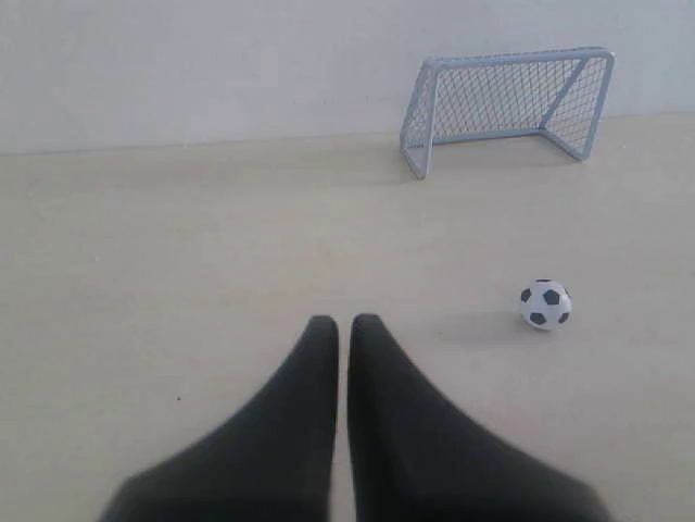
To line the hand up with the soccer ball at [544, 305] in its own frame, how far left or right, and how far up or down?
Right 13.6 centimeters; down 10.2 centimeters
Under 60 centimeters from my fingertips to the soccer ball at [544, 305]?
Yes
